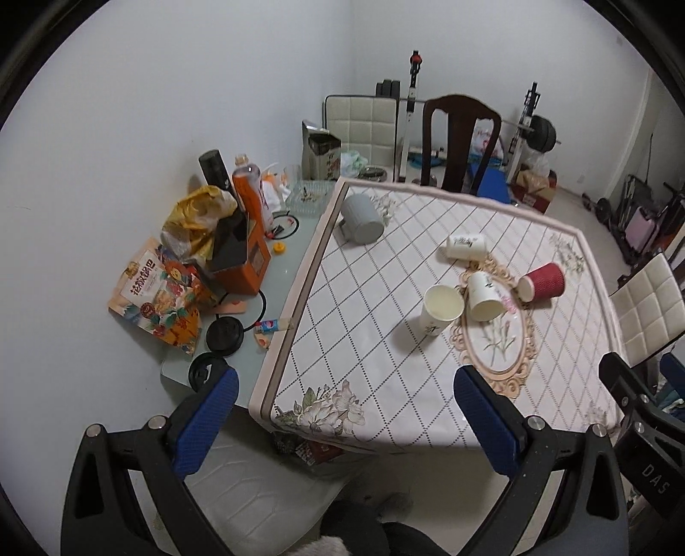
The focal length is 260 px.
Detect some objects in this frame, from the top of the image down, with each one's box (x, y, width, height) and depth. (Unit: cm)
- dark wooden chair: [420, 95, 81, 100], 98.1 cm
- white cushioned chair: [324, 95, 74, 78], 124.9 cm
- orange bottle: [232, 154, 41, 80], 52.6 cm
- yellow plastic bag: [161, 185, 76, 82], 47.9 cm
- gray cup: [340, 194, 44, 51], 57.4 cm
- orange cardboard box: [208, 210, 63, 85], 45.4 cm
- white paper cup: [444, 234, 44, 27], 55.4 cm
- colorful snack bag: [108, 238, 104, 117], 41.0 cm
- red paper cup: [517, 263, 48, 39], 47.0 cm
- white paper cup: [468, 271, 37, 51], 46.0 cm
- white paper cup: [420, 284, 45, 52], 44.0 cm
- black round lid: [206, 316, 38, 41], 49.5 cm
- black round lid: [188, 352, 41, 40], 45.2 cm
- white cushioned chair: [152, 408, 220, 148], 41.7 cm

